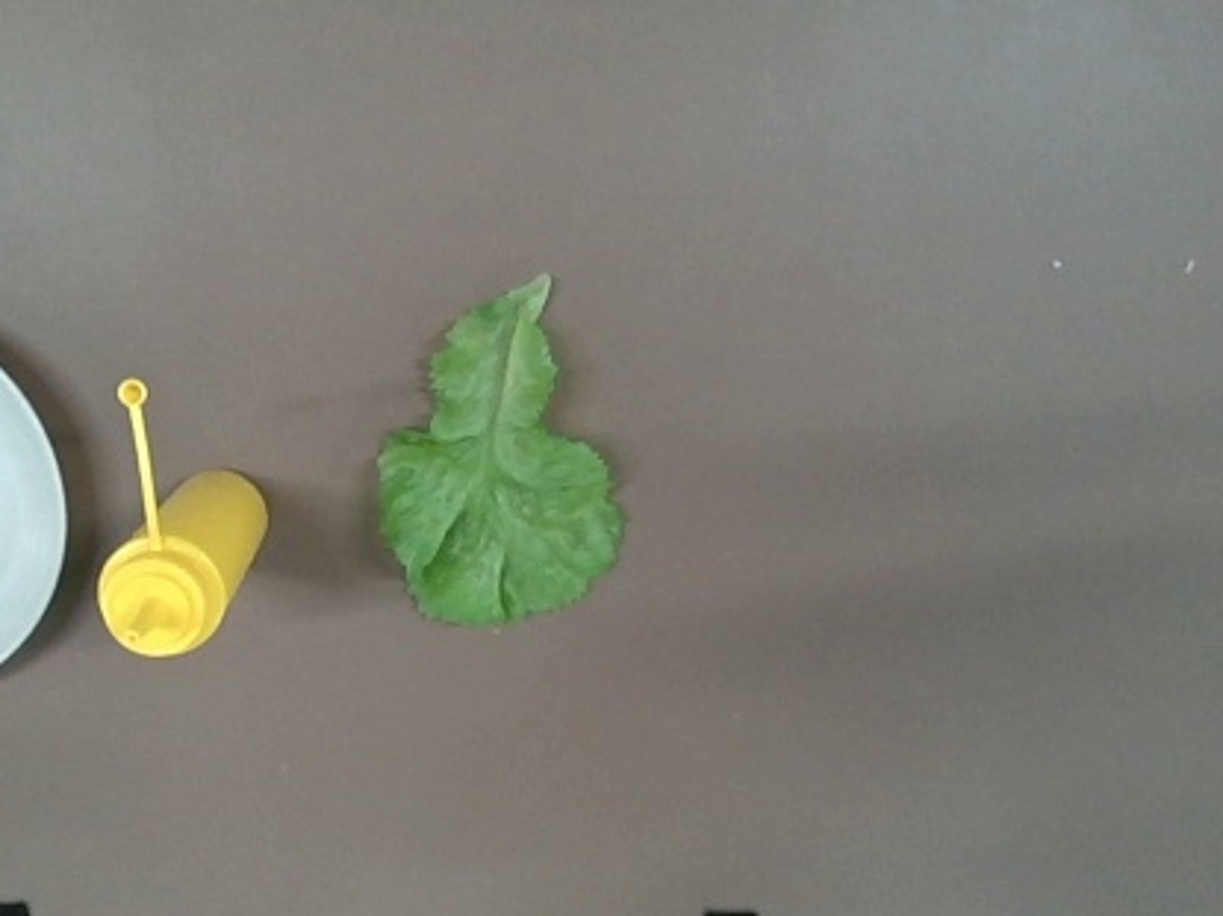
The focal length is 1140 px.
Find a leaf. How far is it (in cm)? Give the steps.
Pixel: (499, 519)
Edge pixels: (445, 338), (531, 613)
Size in pixels = sqrt((531 - 445)^2 + (613 - 338)^2) = 288 px
True size ≈ 14.2 cm
Depth = focal length * true size / size in pixels = 1140 * 14.2 / 288 = 56.2 cm
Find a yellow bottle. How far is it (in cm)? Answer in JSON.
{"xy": [166, 584], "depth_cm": 41.5}
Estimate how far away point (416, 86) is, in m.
0.519
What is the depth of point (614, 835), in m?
0.607
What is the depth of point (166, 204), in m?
0.530
